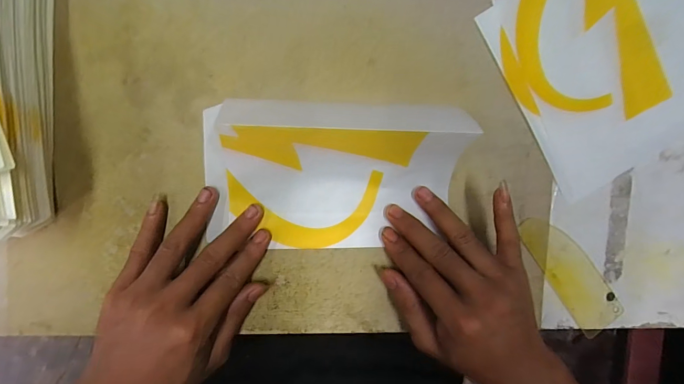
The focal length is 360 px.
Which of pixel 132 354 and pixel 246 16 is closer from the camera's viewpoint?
pixel 132 354

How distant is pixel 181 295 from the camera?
233mm

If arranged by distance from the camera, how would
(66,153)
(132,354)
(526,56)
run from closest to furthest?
(132,354)
(66,153)
(526,56)

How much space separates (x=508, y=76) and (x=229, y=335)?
0.295 m

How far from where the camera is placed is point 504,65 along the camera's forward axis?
0.295 meters

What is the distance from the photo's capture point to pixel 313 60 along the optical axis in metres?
0.277

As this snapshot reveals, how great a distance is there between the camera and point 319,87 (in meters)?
0.278

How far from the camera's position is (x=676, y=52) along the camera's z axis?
1.071 feet

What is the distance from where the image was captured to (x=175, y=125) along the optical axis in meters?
0.263

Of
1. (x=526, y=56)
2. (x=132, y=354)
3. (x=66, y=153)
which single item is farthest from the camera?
(x=526, y=56)

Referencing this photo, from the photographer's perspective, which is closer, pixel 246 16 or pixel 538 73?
pixel 246 16

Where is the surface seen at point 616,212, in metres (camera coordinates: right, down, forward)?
(0.237, 0.018, 0.324)

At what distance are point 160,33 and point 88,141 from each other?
0.095m

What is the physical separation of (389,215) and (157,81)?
7.86 inches

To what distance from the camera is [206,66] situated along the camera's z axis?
0.264 m

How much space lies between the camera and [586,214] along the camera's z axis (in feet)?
1.042

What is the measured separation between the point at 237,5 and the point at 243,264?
0.189 m

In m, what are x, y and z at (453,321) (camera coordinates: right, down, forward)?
(0.073, 0.086, 0.242)

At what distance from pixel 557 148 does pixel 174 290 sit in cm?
31.4

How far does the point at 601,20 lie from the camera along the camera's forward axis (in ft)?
1.010

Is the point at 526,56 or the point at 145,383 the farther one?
the point at 526,56

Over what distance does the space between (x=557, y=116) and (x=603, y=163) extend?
0.204 feet

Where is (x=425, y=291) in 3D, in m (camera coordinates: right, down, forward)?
(0.059, 0.071, 0.259)
